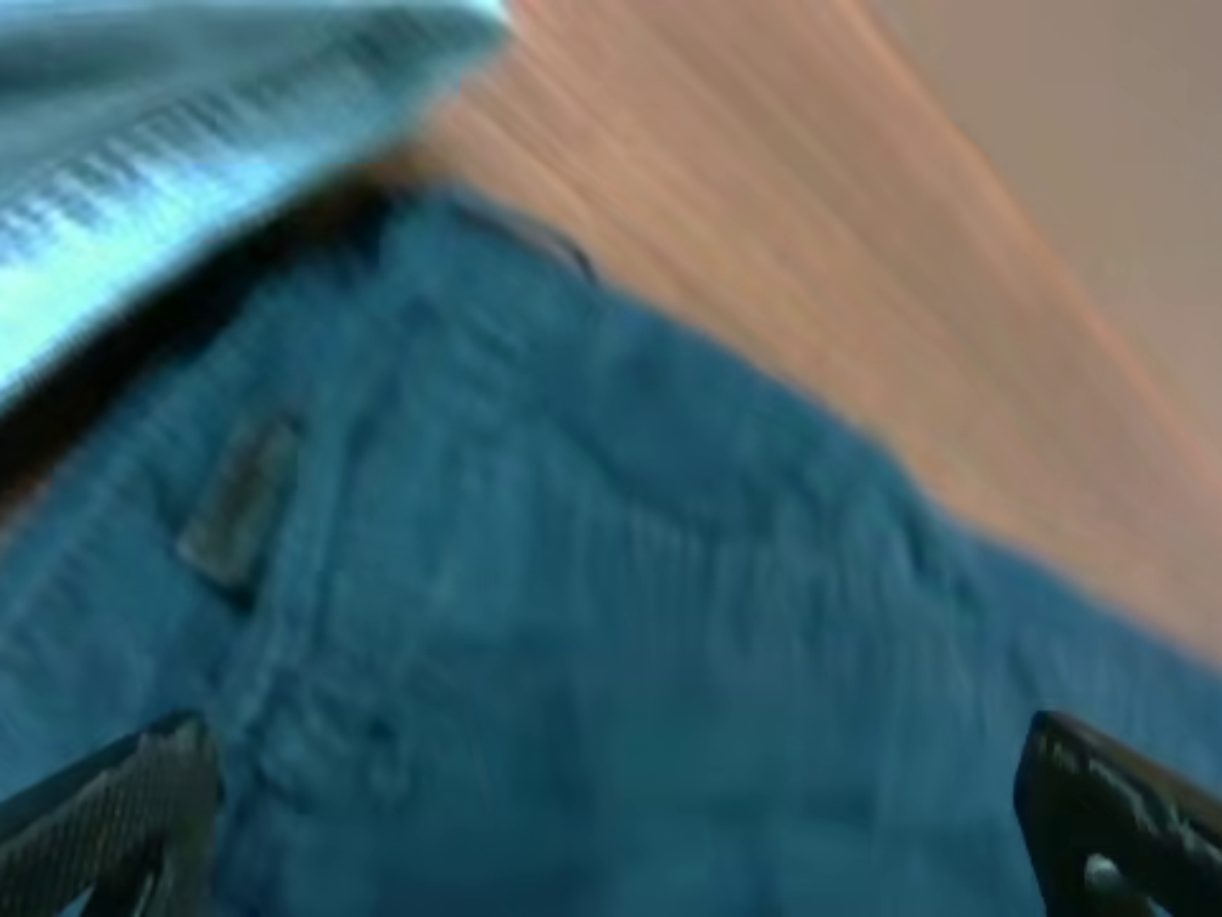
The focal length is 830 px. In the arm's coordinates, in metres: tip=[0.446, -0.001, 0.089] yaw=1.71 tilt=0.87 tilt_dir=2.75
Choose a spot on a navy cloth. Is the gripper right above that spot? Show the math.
Navy cloth: at (625, 587)
Where the gripper would land: (377, 720)
Offset right in the picture ~ 0.063 m
Offset up in the picture ~ 0.034 m
Picture right, in the arm's axes = (cos(yaw), sin(yaw)) = (cos(1.71), sin(1.71)) = (-0.139, 0.990)
Picture up, in the arm's axes = (-sin(yaw), cos(yaw)) = (-0.990, -0.139)
Move = offset right * picture right + offset up * picture up = 0.063 * (-0.139, 0.990) + 0.034 * (-0.990, -0.139) = (-0.042, 0.058) m
New position = tip + move = (0.446, -0.001) + (-0.042, 0.058) = (0.404, 0.057) m
Length of the move = sqrt((-0.042)**2 + 0.058**2) = 0.072 m
Lined up (within 0.02 m)? 0.072 >= 0.02, so no
